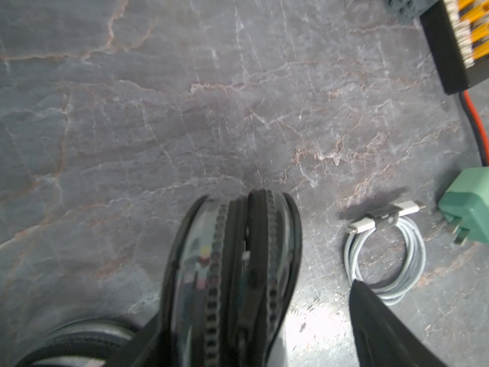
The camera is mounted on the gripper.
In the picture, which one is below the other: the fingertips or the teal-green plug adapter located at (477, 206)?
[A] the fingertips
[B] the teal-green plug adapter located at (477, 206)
[A] the fingertips

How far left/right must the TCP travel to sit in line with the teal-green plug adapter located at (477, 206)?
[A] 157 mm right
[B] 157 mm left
[A] 157 mm right

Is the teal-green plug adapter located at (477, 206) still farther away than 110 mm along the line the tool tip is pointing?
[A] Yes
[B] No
[B] No

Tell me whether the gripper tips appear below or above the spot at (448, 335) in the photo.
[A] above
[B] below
[A] above

